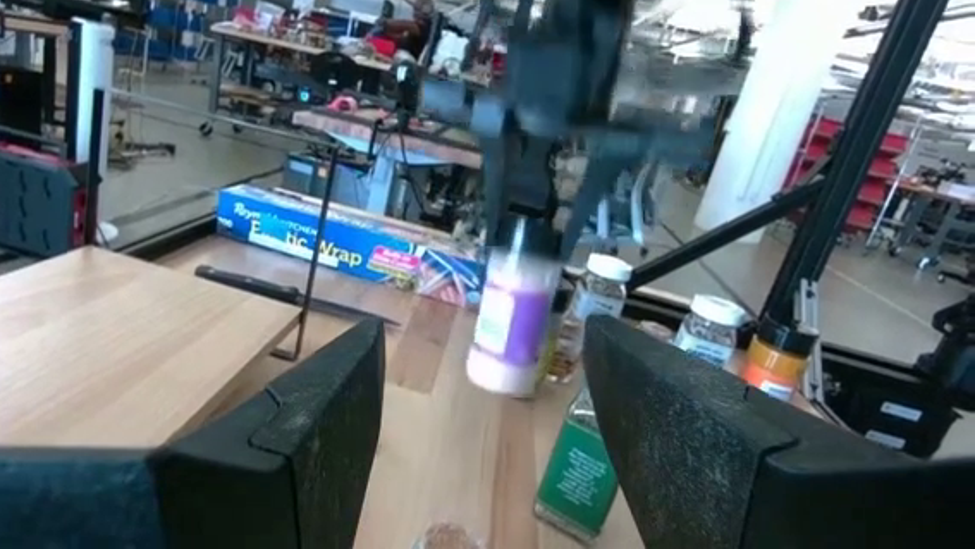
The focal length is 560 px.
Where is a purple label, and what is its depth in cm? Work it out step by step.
Pixel: (515, 310)
Opposite edges: (507, 362), (516, 289)
Apparent span = sqrt((516 - 507)^2 + (362 - 289)^2) = 74 px
Real span ≈ 4.7 cm
Depth = focal length * real span / apparent span = 560 * 4.7 / 74 = 35.6 cm
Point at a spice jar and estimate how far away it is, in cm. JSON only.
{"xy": [705, 336], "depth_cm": 50.2}
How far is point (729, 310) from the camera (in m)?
0.506
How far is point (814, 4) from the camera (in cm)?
370.4
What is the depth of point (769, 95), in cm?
385.6
